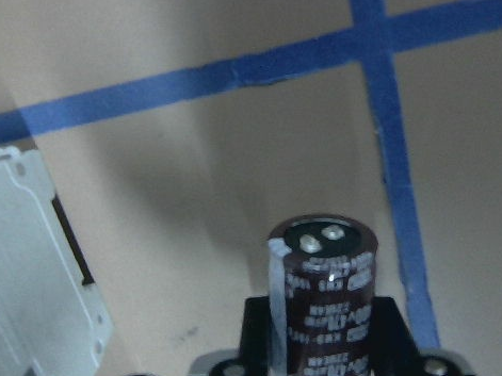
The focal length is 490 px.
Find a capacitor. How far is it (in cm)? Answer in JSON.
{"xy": [323, 255], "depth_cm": 12.9}
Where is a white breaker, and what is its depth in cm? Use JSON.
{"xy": [25, 327], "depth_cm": 13.5}
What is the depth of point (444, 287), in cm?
17.6
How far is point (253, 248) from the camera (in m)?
0.170
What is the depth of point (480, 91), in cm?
15.2
